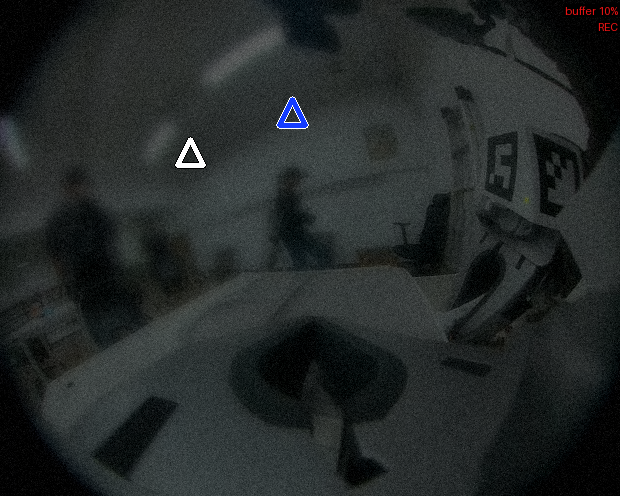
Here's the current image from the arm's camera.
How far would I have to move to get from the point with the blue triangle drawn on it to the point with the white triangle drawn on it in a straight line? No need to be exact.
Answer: 221 cm
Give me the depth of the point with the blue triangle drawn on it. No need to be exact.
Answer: 206 cm
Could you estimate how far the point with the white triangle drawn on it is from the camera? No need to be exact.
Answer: 220 cm
